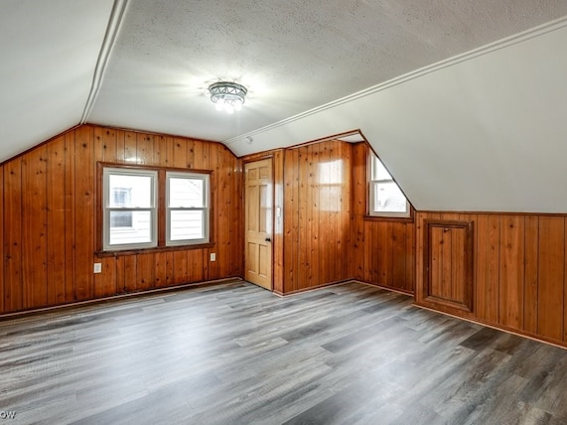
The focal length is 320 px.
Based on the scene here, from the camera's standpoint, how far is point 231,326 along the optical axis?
131 inches

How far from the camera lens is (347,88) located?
281 centimetres

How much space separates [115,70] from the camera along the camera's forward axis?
244cm

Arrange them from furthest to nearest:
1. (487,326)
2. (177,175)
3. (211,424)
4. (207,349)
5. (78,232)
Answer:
(177,175) > (78,232) > (487,326) > (207,349) > (211,424)

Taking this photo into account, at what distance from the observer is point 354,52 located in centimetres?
215

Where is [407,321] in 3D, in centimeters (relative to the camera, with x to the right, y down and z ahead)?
(137, 120, 352)

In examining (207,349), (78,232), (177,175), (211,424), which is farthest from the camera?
(177,175)

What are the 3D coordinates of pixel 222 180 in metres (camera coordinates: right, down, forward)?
(-1.02, -0.54, 5.27)

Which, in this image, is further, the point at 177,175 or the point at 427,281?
the point at 177,175

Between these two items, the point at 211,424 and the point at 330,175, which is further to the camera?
the point at 330,175

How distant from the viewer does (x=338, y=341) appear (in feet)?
9.87

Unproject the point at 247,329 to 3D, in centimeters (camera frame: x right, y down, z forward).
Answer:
(-37, 121, 327)

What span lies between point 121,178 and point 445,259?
4.37m

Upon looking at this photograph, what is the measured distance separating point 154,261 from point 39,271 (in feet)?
4.41

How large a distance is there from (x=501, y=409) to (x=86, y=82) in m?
3.83

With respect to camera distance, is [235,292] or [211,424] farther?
[235,292]

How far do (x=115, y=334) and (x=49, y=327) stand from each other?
801 mm

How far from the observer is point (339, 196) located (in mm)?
5224

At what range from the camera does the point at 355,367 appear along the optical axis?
252cm

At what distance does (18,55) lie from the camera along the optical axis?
151 cm

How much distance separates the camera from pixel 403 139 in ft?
10.2

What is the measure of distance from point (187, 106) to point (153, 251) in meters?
2.26

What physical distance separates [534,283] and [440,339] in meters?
1.09
